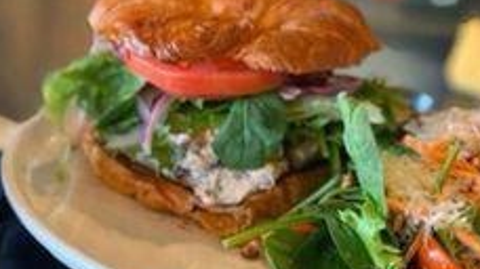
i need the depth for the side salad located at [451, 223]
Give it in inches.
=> 23.9 in
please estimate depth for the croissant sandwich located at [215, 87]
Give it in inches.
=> 27.4 in
